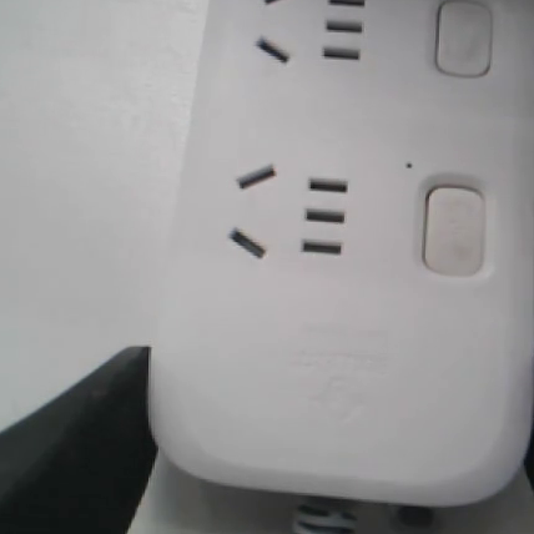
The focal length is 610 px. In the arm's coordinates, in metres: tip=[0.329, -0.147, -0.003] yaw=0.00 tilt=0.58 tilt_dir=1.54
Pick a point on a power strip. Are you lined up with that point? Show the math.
Power strip: pixel (344, 346)
Spot straight below the gripper: (344, 414)
Error right in the image ≈ 0.000 m
Error up in the image ≈ 0.012 m
Image right, in the arm's axes = (cos(yaw), sin(yaw)) = (cos(0.00), sin(0.00)) = (1.000, 0.000)
Image up, in the arm's axes = (-sin(yaw), cos(yaw)) = (0.000, 1.000)
Move = error right × image right + error up × image up = 0.000 × (1.000, 0.000) + 0.012 × (0.000, 1.000) = (0.000, 0.012) m
Goal = tip + move = (0.329, -0.147) + (0.000, 0.012) = (0.329, -0.135) m
Distance to move = √(0.000² + 0.012²) = 0.012 m
Lined up (within 0.02 m)? 0.012 < 0.02, so yes
